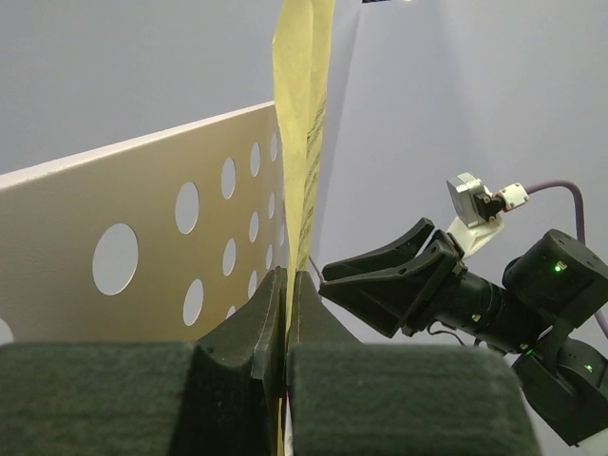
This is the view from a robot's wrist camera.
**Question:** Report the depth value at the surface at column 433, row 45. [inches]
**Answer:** Its depth is about 26.9 inches.

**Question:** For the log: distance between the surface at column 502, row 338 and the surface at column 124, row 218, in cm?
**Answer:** Approximately 34.5 centimeters.

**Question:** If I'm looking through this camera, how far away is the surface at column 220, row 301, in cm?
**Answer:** The depth is 19.7 centimeters.

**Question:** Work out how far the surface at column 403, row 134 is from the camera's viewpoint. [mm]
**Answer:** Roughly 759 millimeters from the viewpoint.

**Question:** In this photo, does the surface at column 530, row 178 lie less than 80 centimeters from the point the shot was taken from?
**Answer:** Yes.

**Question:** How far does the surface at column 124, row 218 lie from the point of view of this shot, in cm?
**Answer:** Approximately 11.0 centimeters.

